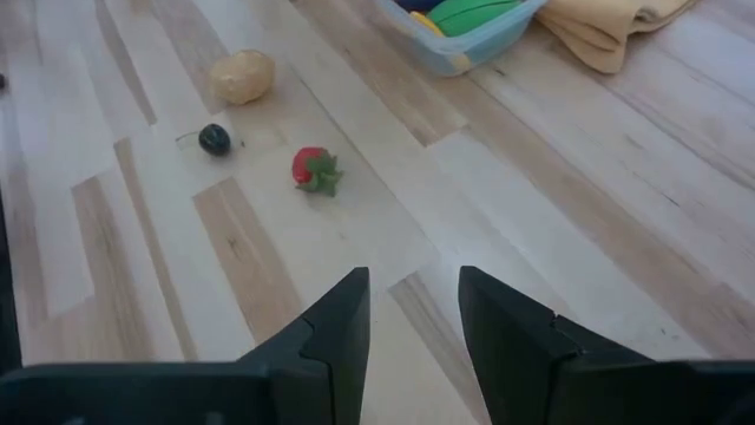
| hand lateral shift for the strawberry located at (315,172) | left 5.7 cm |
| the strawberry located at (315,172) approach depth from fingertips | 17.5 cm |
